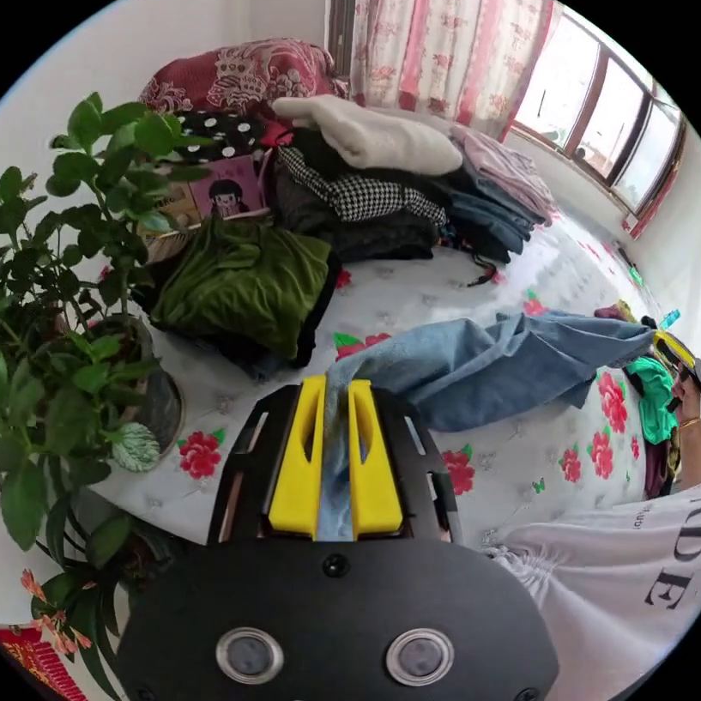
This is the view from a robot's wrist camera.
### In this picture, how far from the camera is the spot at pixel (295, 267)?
Approximately 390 mm.

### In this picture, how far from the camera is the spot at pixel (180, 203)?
Approximately 598 mm.

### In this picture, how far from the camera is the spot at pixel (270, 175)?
Approximately 555 mm.

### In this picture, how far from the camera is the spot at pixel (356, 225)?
Approximately 498 mm.

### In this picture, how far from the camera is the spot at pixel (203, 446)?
Approximately 340 mm.

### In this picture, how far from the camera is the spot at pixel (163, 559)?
Approximately 380 mm.

